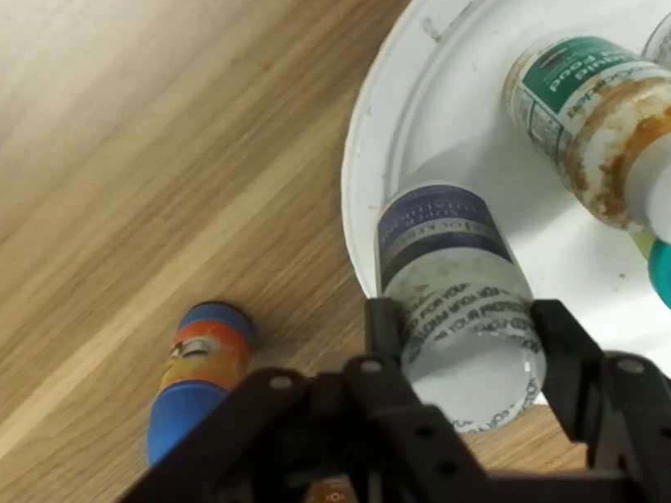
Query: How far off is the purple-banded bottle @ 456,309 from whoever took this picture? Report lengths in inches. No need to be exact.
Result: 6 inches
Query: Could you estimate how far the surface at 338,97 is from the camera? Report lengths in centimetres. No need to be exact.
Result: 22 centimetres
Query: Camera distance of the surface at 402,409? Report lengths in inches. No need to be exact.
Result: 4 inches
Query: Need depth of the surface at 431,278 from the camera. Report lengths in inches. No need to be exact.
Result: 6 inches
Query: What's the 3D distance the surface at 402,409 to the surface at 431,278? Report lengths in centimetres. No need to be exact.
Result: 7 centimetres
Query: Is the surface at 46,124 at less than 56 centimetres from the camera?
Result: Yes
